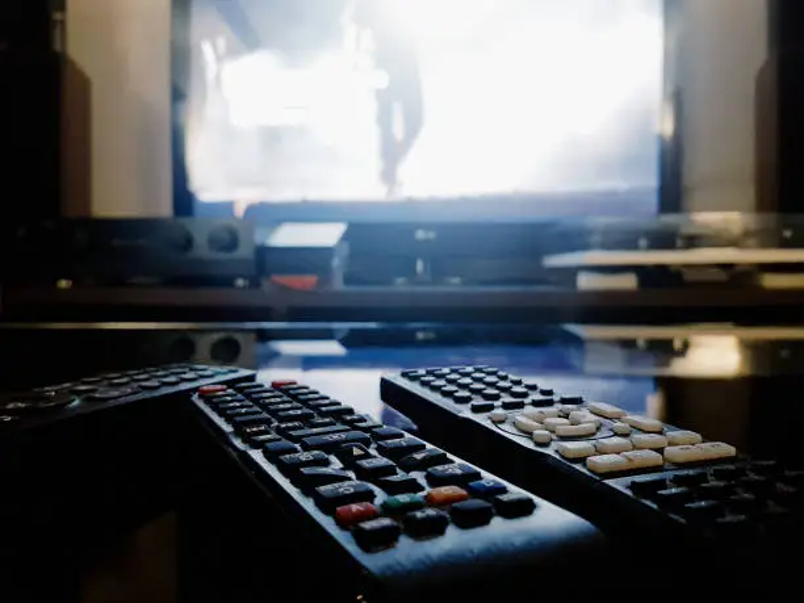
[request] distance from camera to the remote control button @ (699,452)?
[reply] Relative to the camera, the remote control button @ (699,452) sits at a depth of 306 mm.
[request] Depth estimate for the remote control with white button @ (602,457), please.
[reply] From where the picture was taken, the remote control with white button @ (602,457) is about 292 mm away.
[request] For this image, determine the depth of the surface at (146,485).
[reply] The distance between the lens and the surface at (146,485) is 334 mm.
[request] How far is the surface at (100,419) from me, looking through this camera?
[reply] The distance between the lens and the surface at (100,419) is 347 mm.
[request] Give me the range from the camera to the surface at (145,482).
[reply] Along the camera's viewing axis, the surface at (145,482) is 335 mm out.
